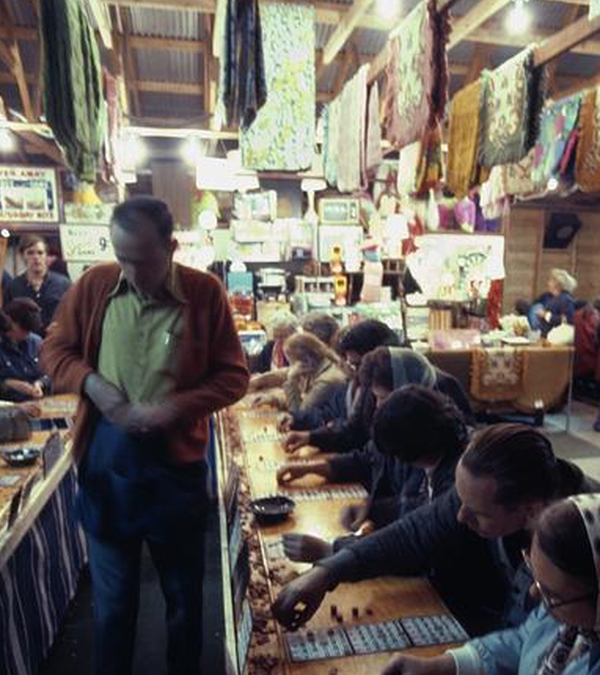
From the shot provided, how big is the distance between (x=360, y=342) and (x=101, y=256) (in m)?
2.22

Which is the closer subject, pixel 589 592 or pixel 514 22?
pixel 589 592

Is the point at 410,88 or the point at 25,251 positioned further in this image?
the point at 410,88

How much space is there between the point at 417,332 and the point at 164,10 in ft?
14.6

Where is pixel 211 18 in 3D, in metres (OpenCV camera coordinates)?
(-0.53, -1.91, 4.70)

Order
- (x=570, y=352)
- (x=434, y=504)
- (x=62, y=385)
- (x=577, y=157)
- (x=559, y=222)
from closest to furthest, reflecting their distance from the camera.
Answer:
(x=62, y=385) → (x=434, y=504) → (x=577, y=157) → (x=570, y=352) → (x=559, y=222)

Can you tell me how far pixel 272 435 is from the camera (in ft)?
18.4

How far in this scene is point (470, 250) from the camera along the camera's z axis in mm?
8087

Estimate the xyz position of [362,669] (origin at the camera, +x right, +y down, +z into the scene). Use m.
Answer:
(0.21, 1.15, 2.32)

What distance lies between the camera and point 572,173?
613cm

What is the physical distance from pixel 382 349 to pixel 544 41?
349 cm

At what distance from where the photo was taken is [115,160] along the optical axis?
13.7 ft

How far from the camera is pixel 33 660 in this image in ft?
12.4

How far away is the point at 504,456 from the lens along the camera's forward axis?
257 centimetres

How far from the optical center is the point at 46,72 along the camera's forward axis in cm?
296

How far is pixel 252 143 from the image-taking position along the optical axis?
5223mm

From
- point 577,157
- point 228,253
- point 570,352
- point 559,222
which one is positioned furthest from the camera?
point 559,222

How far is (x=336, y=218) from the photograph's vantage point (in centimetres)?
871

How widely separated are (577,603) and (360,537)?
1.42 m

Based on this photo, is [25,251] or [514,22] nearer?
[25,251]

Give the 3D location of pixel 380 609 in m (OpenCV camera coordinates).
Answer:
(0.33, 1.11, 2.75)

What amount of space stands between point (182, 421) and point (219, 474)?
969 millimetres

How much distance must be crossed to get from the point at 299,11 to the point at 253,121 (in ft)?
2.30
